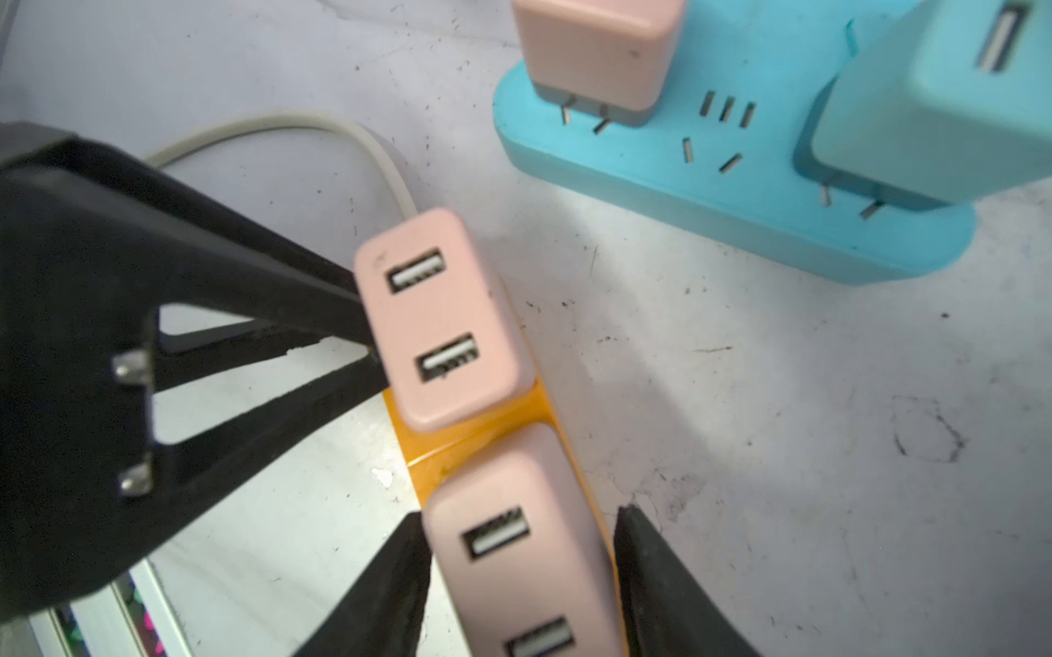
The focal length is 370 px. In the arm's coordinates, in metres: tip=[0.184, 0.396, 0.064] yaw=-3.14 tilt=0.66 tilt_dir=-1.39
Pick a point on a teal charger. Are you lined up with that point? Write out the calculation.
Teal charger: at (929, 131)
Going straight down, the gripper lands at: (515, 528)
Error right in the image ≈ 0.089 m
Error up in the image ≈ 0.081 m
Image right, in the arm's axes = (cos(yaw), sin(yaw)) = (cos(-3.14), sin(-3.14)) = (-1.000, -0.002)
Image up, in the arm's axes = (-sin(yaw), cos(yaw)) = (0.002, -1.000)
Move = error right · image right + error up · image up = 0.089 · (-1.000, -0.002) + 0.081 · (0.002, -1.000) = (-0.089, -0.081) m
Target = tip + move = (0.184, 0.396) + (-0.089, -0.081) = (0.095, 0.315) m
Distance to move = √((-0.089)² + (-0.081)²) = 0.120 m
Lined up (within 0.02 m)? 0.120 ≥ 0.02, so no
